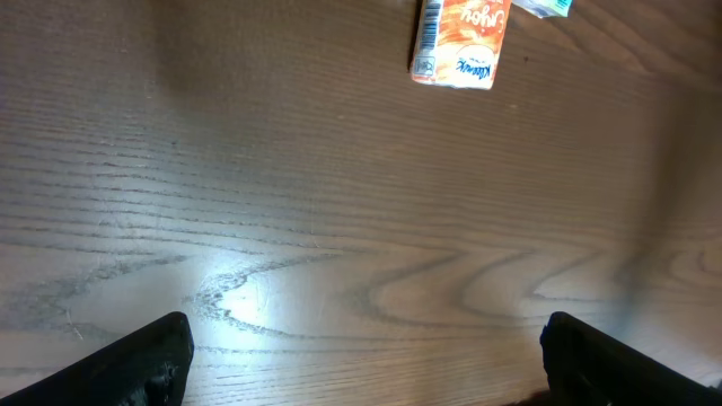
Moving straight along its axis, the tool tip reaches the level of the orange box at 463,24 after 0.175 meters.
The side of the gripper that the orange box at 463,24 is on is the right.
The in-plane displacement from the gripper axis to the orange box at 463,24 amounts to 0.061 meters to the right and 0.073 meters up.
